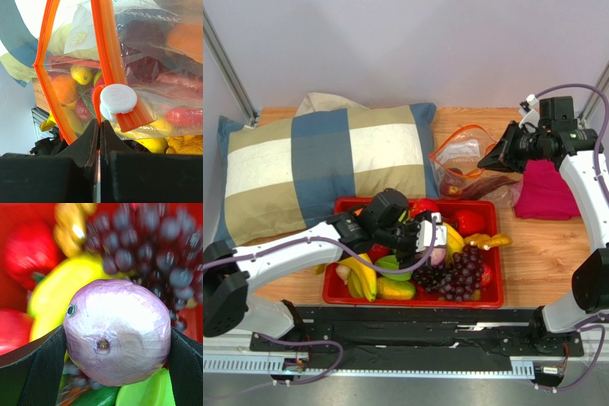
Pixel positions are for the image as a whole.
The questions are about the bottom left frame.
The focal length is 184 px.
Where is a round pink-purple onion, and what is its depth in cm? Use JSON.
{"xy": [117, 330], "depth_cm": 11.8}
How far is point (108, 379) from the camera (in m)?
0.126
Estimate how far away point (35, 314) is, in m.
0.212
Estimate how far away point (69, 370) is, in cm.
19.6
